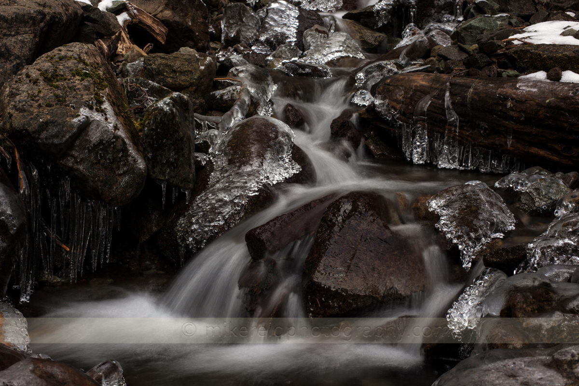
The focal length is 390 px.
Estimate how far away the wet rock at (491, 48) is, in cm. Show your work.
Edges: (478, 50), (504, 43)
Real size ≈ 38.3 cm
Size in the image = sqrt((504 - 478)^2 + (50 - 43)^2) = 27 px
Depth = focal length * real size / size in the image = 390 * 38.3 / 27 = 553.2 cm
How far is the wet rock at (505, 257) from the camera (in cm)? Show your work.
Edges: (483, 263), (526, 254)
Real size ≈ 35.6 cm
Size in the image = sqrt((526 - 483)^2 + (263 - 254)^2) = 44 px
Depth = focal length * real size / size in the image = 390 * 35.6 / 44 = 315.5 cm
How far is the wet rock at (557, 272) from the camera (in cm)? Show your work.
Edges: (536, 271), (572, 273)
Real size ≈ 25.0 cm
Size in the image = sqrt((572 - 536)^2 + (273 - 271)^2) = 36 px
Depth = focal length * real size / size in the image = 390 * 25.0 / 36 = 270.8 cm
